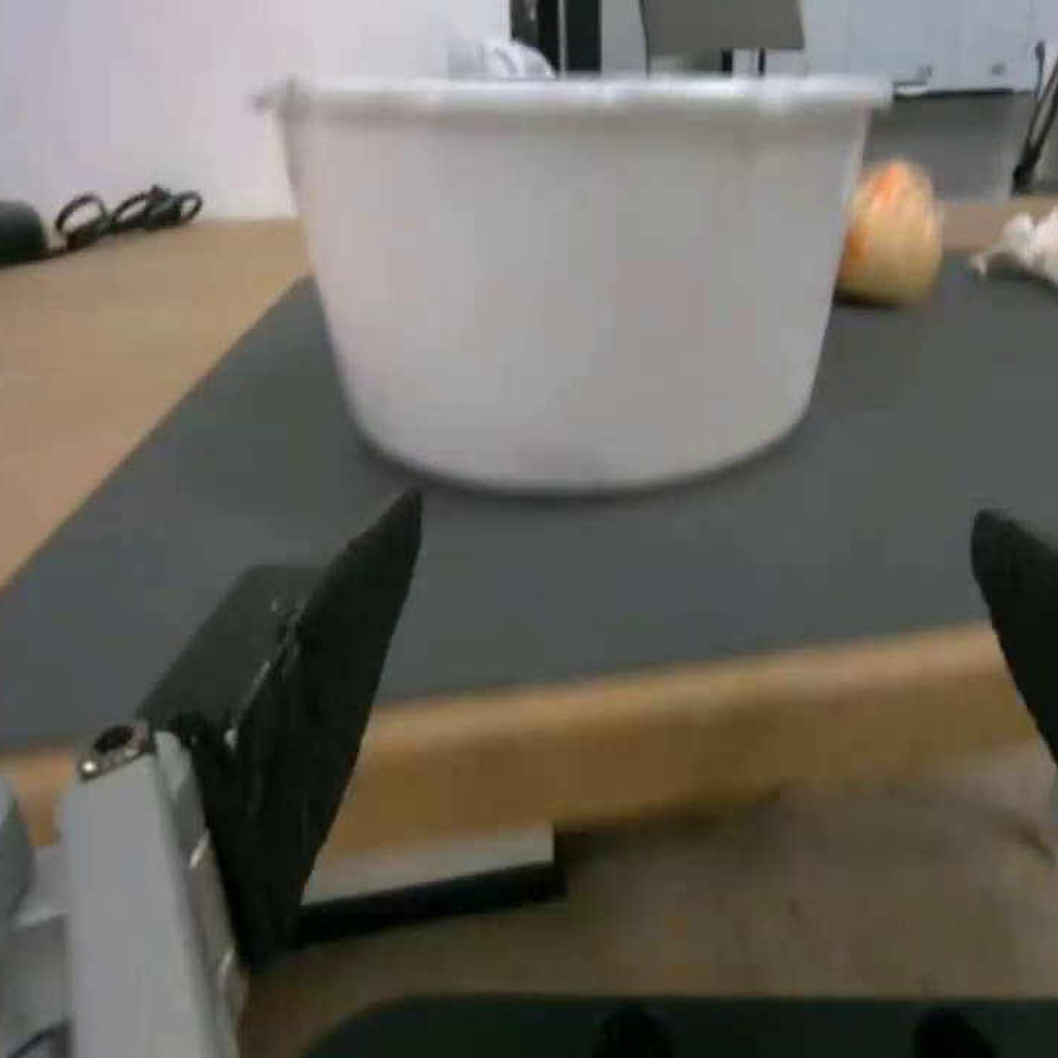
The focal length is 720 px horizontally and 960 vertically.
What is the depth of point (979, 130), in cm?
309.3
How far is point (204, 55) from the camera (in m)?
0.701
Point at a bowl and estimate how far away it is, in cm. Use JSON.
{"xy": [566, 279], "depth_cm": 18.5}
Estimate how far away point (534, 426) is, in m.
0.205
